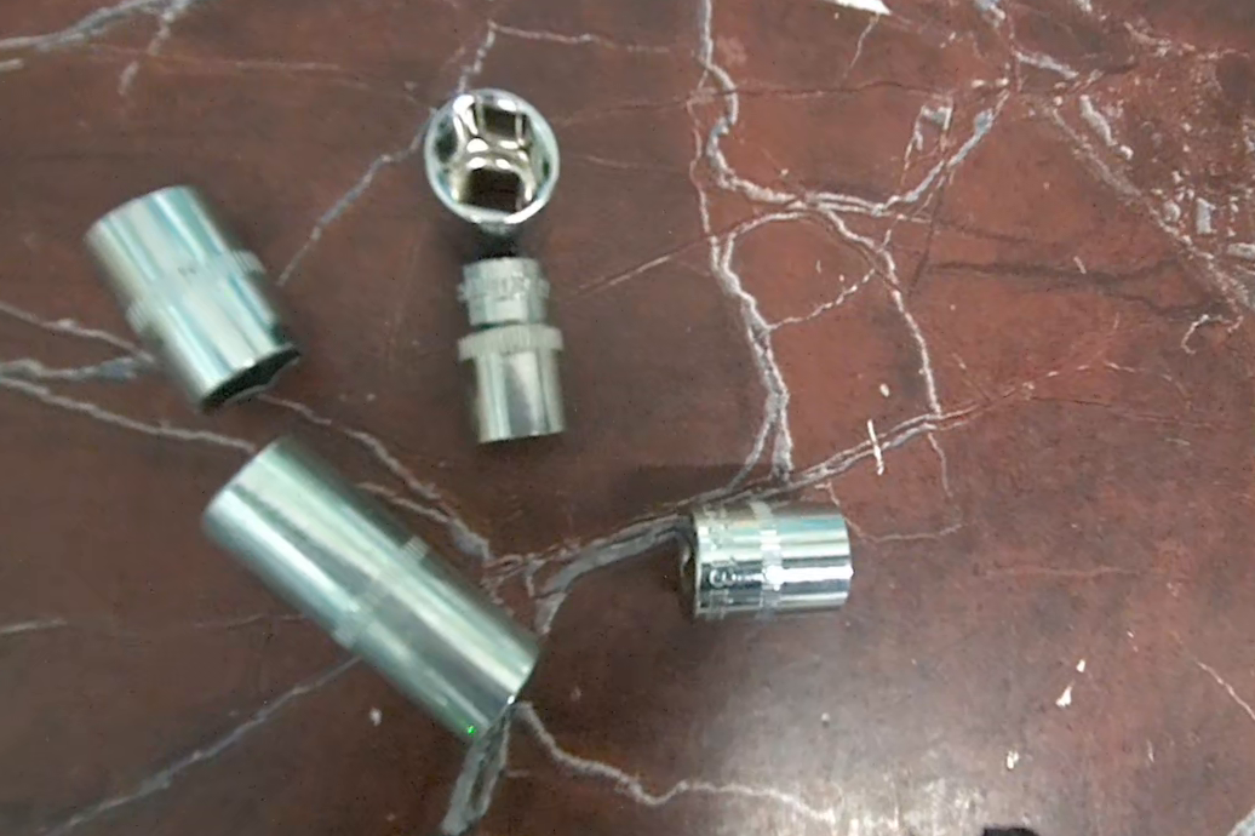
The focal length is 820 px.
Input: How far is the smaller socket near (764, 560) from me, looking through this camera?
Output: 12.5 cm
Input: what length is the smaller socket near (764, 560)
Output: 2.7 cm
